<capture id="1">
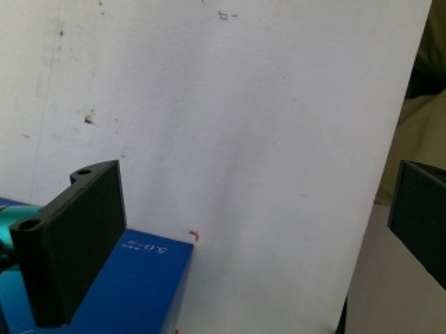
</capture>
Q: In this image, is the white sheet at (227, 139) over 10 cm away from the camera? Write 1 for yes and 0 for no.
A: 1
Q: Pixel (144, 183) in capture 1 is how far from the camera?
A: 26.6 cm
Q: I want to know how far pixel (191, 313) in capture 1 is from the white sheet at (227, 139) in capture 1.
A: 16.2 cm
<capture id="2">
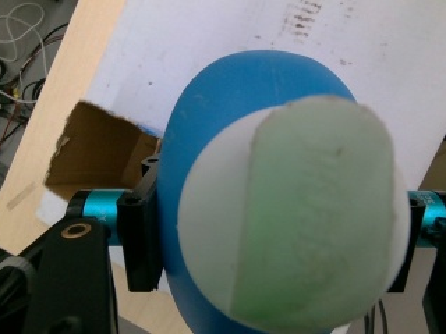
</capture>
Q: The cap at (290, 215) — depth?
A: 5.9 cm
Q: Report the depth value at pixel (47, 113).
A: 51.0 cm
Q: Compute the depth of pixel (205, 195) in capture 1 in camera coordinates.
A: 26.5 cm
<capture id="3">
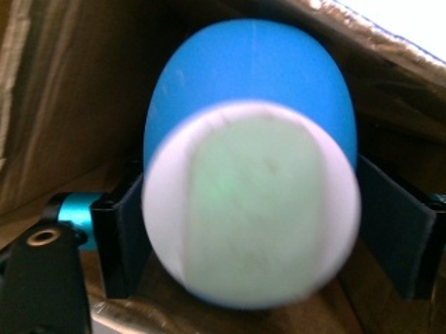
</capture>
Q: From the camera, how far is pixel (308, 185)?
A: 6.1 cm
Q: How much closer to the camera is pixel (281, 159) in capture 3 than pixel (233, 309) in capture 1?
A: 21.4 cm
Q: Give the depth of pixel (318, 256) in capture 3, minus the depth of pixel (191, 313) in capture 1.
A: -21.3 cm
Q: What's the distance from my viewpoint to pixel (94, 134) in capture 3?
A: 13.2 cm
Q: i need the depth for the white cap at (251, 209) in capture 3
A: 6.2 cm
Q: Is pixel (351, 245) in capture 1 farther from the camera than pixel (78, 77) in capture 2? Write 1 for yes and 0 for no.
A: 0
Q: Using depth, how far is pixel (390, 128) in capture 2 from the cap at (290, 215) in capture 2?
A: 41.4 cm
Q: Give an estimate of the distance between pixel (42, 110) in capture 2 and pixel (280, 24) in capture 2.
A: 41.0 cm
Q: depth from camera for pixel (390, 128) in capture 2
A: 40.7 cm
